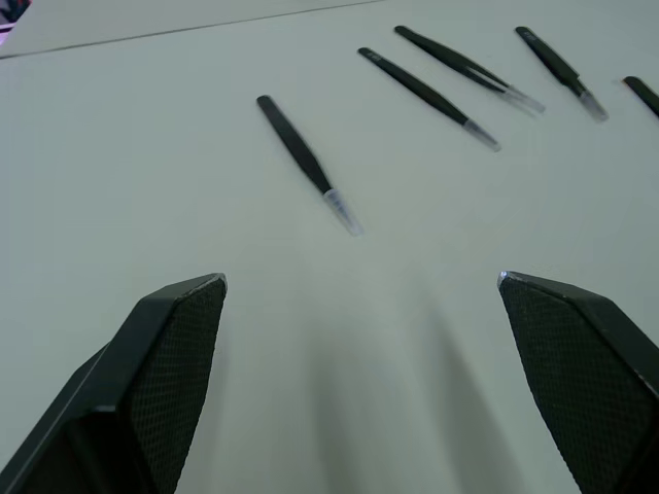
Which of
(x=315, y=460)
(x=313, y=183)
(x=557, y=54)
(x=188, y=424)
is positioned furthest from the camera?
(x=557, y=54)

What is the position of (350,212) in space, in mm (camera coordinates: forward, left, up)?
(173, -9, 14)

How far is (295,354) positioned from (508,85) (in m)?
0.190

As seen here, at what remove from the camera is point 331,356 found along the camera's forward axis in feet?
0.437

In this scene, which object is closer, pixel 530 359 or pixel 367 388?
pixel 530 359

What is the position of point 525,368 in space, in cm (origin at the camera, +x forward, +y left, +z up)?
(9.0, -4.4, -2.8)

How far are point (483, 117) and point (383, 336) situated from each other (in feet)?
0.444

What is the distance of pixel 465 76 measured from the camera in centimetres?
23.2

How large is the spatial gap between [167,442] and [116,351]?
0.018 metres

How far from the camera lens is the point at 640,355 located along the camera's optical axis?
0.061 metres

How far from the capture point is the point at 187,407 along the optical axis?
0.076 m

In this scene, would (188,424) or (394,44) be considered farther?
(394,44)

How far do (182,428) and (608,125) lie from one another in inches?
8.97

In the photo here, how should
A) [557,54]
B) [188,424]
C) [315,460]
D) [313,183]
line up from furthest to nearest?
[557,54] > [313,183] > [315,460] > [188,424]

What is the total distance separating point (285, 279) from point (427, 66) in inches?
6.64

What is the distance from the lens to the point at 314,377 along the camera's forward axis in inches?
5.08

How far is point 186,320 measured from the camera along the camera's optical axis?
2.98 inches

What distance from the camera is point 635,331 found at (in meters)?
0.065

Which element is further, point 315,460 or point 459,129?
point 459,129

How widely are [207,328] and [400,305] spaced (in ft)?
0.248

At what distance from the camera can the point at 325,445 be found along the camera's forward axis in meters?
0.116

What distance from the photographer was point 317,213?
174 millimetres

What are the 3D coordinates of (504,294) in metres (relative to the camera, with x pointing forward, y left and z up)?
(0.101, -0.044, -0.012)
